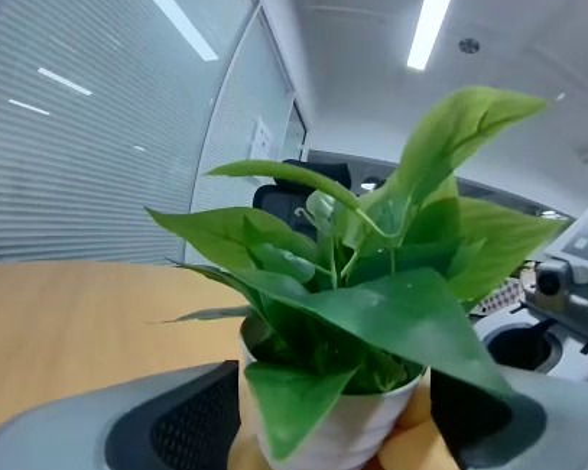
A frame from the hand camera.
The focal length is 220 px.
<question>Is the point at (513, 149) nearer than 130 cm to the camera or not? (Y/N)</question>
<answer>N</answer>
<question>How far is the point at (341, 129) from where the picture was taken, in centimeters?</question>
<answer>around 319 cm</answer>
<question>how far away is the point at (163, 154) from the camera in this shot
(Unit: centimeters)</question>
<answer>around 97 cm</answer>
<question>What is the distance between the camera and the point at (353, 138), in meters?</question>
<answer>around 3.15 m</answer>
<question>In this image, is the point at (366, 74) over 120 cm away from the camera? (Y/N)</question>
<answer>Y</answer>
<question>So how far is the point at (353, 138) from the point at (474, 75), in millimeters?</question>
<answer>around 1934 mm</answer>
